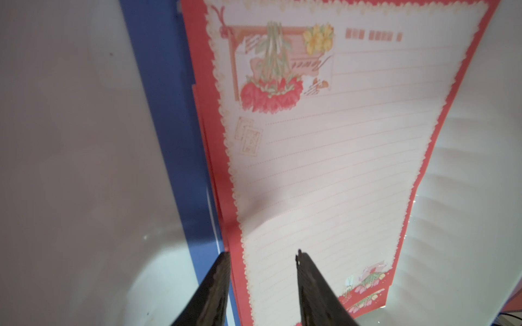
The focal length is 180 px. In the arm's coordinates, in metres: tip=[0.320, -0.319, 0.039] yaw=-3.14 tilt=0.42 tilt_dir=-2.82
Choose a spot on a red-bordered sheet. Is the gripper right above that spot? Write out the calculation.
Red-bordered sheet: at (327, 86)
Where the gripper would land: (248, 234)
Gap right in the picture ≈ 0.044 m
Gap up in the picture ≈ 0.082 m
Picture right, in the arm's axes = (cos(yaw), sin(yaw)) = (cos(-3.14), sin(-3.14)) = (-1.000, -0.002)
Picture up, in the arm's axes = (-sin(yaw), cos(yaw)) = (0.002, -1.000)
Move = gap right · picture right + gap up · picture up = 0.044 · (-1.000, -0.002) + 0.082 · (0.002, -1.000) = (-0.044, -0.082) m
New position = tip + move = (0.320, -0.319) + (-0.044, -0.082) = (0.276, -0.401) m
Distance to move = √((-0.044)² + (-0.082)²) = 0.093 m
Lined up (within 0.02 m)? 0.093 ≥ 0.02, so no
